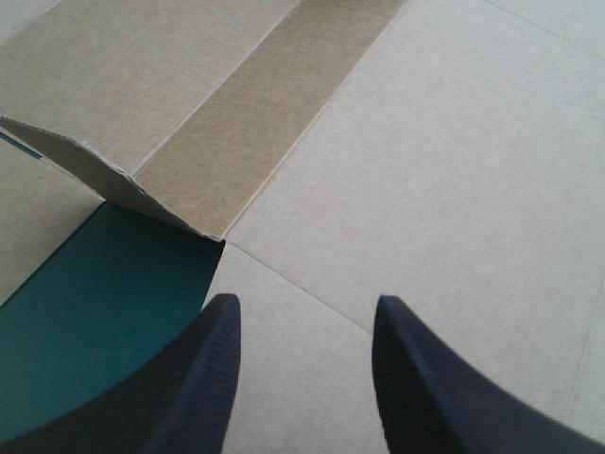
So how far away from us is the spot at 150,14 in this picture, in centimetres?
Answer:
It's about 39.0 centimetres away.
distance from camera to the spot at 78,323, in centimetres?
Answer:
24.5 centimetres, roughly.
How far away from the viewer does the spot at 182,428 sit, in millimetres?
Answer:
I'd say 70 millimetres.
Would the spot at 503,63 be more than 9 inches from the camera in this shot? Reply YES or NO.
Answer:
YES.
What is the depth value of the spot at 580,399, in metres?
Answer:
Maybe 0.223 metres.
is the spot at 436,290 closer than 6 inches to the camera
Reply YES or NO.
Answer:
NO.
